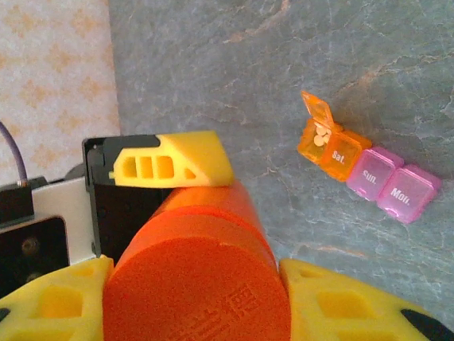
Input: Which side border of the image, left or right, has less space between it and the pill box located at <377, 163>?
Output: right
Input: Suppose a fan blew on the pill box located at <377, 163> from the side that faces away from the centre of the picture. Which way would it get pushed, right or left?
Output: left
